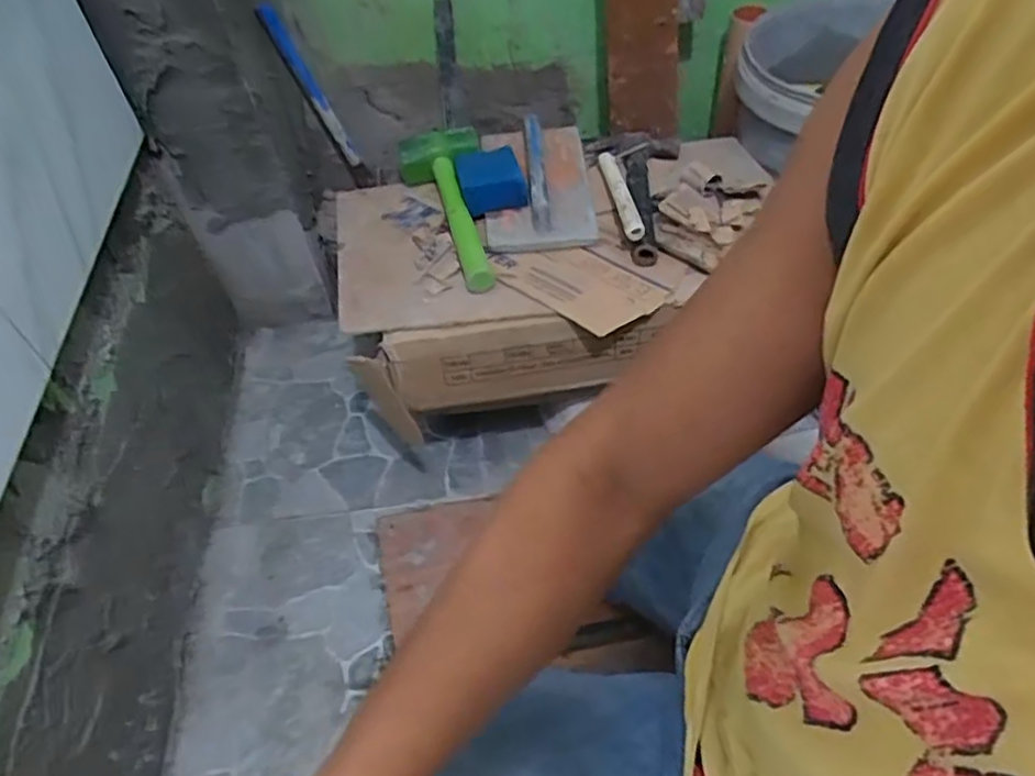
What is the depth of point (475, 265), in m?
0.884
